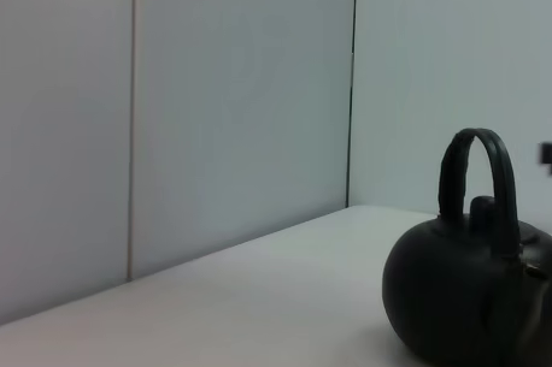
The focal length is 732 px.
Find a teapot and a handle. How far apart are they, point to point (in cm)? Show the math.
Teapot: at (483, 304), depth: about 44.5 cm
Handle: at (505, 192), depth: about 46.4 cm
Difference across the image: about 6.8 cm
Depth difference = 46.4 - 44.5 = 1.9 cm
Distance = sqrt(difference across the image^2 + depth difference^2) = sqrt(6.8^2 + 1.9^2) = 7.1 cm
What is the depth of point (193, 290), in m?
0.631
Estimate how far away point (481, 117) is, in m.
0.902
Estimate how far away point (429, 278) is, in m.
0.466
